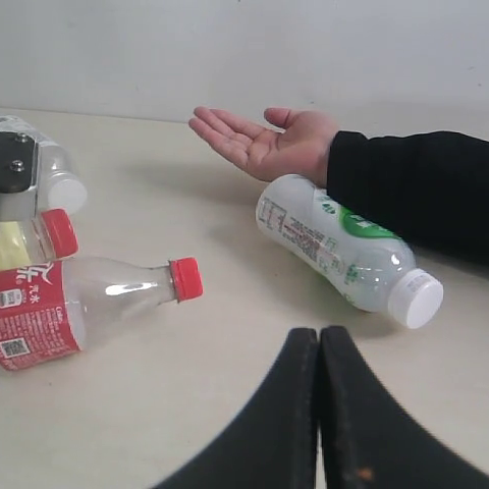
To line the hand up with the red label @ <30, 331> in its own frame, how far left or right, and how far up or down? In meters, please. left by 0.177 m, then down by 0.100 m
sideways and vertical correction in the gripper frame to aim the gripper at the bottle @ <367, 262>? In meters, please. right by 0.040 m, then down by 0.075 m
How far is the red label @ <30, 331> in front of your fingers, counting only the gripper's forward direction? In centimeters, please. about 17.7 cm
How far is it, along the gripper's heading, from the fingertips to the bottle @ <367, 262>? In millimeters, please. about 223 mm
